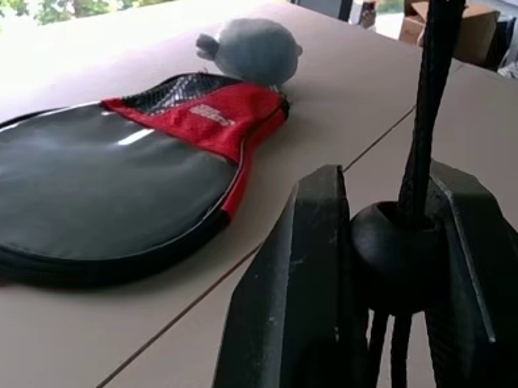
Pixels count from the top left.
In the real world, how wide is the round black toggle? Roughly is fine. Reply in plain English.
Answer: About 13 millimetres.
What distance separates the oval black-and-red case located at <101, 194> from the round black toggle located at <402, 272>? Roughly is fine. Reply in plain English.
Answer: Somewhere around 270 millimetres.
depth of the round black toggle
Roughly is fine. Reply in plain English.
Answer: 74 millimetres.
